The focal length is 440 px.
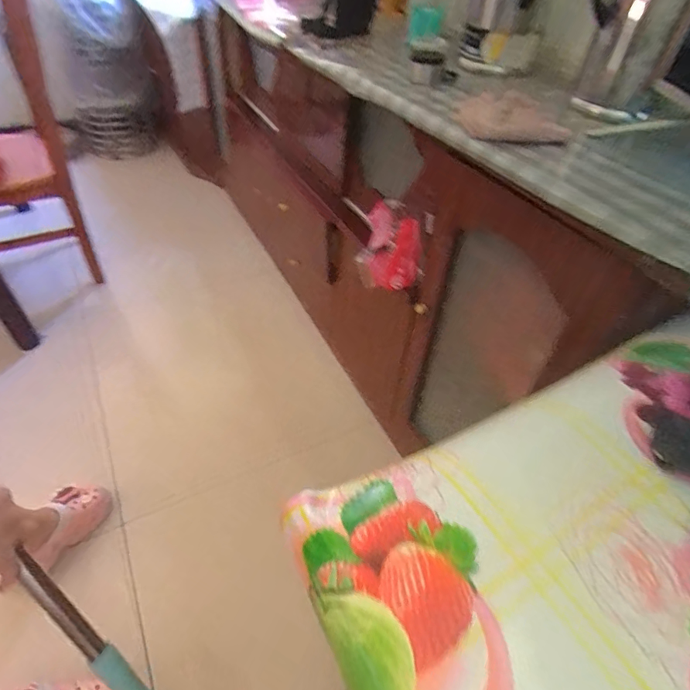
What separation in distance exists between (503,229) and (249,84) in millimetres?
1122

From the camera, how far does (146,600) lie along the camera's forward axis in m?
1.06

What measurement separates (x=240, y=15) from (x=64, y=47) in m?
1.14

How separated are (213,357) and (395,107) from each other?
1.48 metres

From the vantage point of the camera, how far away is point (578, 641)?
256 mm

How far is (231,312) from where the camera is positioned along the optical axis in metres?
1.98

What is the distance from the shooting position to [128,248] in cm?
210.7

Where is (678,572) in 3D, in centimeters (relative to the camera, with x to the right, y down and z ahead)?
(21.3, 14.5, 28.2)

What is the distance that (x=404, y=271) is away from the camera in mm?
833

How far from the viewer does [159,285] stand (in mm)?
2085

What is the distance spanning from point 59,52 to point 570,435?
7.579 feet

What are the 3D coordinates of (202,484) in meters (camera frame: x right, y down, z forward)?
(-0.425, 0.415, 1.315)

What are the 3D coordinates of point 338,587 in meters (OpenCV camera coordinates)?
(-0.004, 0.150, 0.274)

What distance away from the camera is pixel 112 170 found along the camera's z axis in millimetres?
2104

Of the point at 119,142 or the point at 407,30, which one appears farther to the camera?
the point at 119,142

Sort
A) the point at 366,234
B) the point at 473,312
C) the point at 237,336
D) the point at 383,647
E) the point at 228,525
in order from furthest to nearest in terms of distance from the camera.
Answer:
the point at 237,336, the point at 228,525, the point at 366,234, the point at 473,312, the point at 383,647

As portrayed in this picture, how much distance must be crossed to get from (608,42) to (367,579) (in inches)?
33.38

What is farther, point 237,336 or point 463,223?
point 237,336

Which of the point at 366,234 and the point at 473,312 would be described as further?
the point at 366,234

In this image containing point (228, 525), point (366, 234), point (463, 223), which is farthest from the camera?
point (228, 525)

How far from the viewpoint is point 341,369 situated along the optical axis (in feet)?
4.59

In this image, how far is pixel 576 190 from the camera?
529mm

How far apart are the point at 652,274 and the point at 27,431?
1.36 metres
